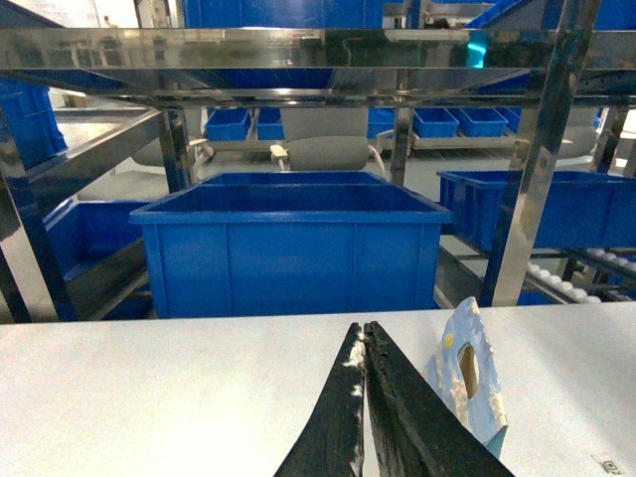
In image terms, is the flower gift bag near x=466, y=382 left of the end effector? No
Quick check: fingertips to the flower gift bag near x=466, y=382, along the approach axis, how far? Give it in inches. 5.1
